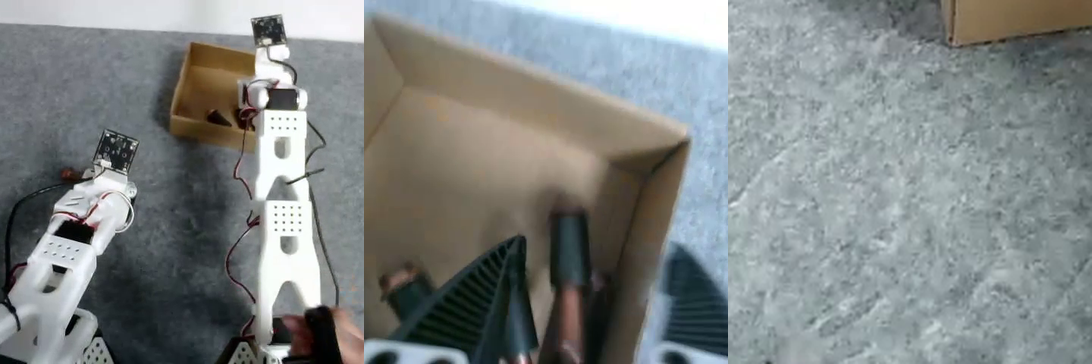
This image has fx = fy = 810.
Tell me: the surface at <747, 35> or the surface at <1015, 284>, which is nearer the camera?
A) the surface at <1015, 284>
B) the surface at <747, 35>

A) the surface at <1015, 284>

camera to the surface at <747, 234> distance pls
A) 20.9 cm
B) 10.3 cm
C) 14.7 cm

A) 20.9 cm

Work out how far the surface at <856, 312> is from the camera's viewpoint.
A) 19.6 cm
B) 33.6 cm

A) 19.6 cm

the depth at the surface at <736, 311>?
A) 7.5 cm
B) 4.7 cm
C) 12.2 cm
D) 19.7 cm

D) 19.7 cm

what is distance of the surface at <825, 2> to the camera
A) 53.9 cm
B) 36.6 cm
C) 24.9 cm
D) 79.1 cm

C) 24.9 cm

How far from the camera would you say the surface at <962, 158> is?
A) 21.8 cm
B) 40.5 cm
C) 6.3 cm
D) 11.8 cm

A) 21.8 cm

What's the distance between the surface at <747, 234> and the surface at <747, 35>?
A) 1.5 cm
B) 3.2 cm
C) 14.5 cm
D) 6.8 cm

D) 6.8 cm

